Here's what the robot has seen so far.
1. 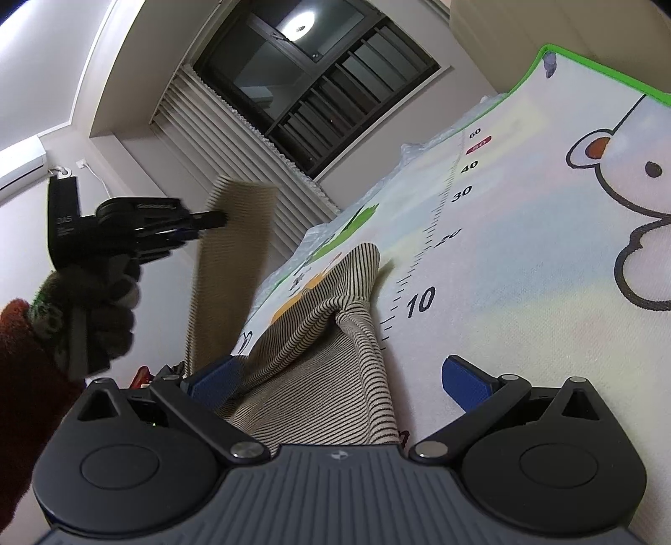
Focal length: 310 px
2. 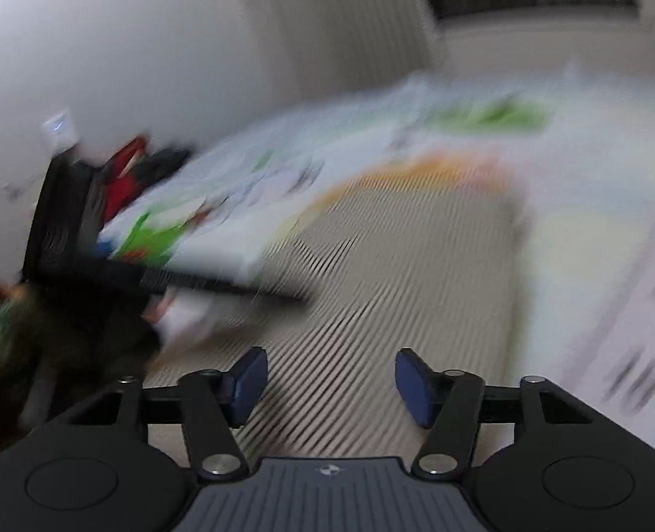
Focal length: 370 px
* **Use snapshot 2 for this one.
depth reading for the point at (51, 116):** 115.7 centimeters.
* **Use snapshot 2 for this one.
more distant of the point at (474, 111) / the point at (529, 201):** The point at (474, 111).
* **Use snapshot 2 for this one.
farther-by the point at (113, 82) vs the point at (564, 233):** 105.4 centimeters.
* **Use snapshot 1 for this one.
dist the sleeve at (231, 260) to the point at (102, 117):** 244.3 centimeters.
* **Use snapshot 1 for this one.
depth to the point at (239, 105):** 221.5 centimeters.
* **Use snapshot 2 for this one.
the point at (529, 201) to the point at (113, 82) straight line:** 173.4 centimeters.
